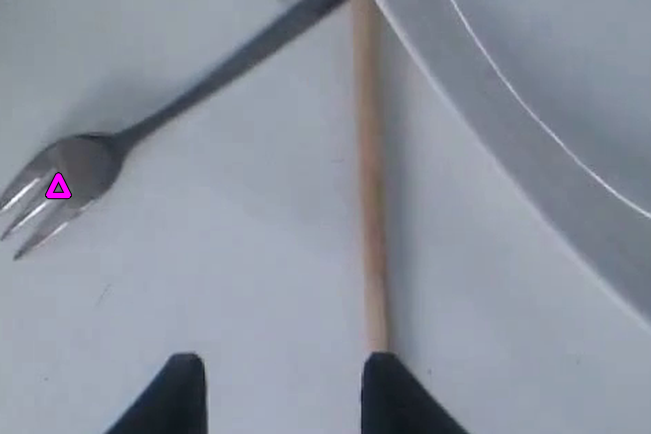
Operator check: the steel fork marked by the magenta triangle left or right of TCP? Left.
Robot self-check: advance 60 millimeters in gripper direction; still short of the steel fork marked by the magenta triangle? Yes.
